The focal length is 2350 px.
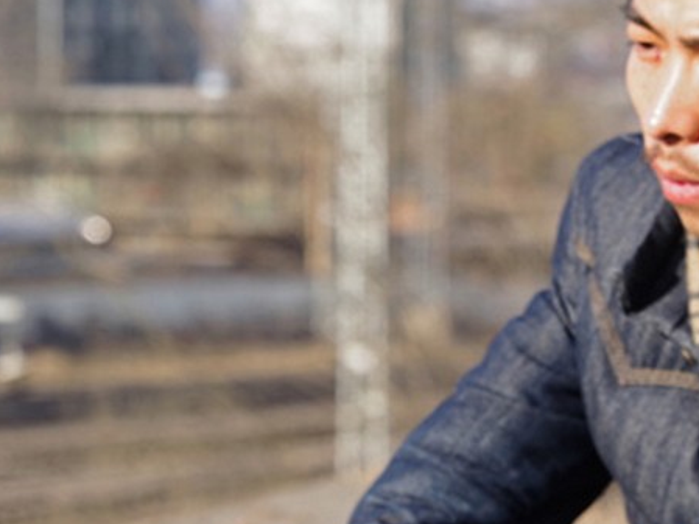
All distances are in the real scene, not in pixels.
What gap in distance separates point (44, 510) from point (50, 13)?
56.1 ft

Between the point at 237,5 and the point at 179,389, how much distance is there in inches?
189

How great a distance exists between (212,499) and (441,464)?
65.0 feet

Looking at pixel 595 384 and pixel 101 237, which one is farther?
pixel 101 237

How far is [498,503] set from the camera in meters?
2.30

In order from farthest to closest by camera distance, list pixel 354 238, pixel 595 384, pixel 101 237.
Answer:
pixel 101 237 > pixel 354 238 > pixel 595 384

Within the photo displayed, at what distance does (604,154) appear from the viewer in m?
2.42

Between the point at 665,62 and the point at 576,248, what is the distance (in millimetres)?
267

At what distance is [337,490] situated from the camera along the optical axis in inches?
308

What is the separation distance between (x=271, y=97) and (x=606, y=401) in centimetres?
3118

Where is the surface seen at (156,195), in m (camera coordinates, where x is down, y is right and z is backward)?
(-1.11, -3.20, -38.96)

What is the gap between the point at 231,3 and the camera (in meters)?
29.1

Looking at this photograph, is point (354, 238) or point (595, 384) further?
point (354, 238)

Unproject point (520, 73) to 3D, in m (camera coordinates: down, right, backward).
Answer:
(-1.96, 1.77, -24.74)

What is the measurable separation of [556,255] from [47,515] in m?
18.3

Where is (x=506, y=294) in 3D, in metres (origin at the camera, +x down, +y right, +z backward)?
(0.41, 1.93, -29.08)

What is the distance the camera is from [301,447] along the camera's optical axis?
25.8m

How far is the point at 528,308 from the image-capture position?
2426mm

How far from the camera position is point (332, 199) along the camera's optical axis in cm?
3096

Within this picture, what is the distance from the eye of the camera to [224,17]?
31783mm

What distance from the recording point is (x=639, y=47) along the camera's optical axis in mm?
2206

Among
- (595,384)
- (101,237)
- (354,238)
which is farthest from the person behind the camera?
(101,237)
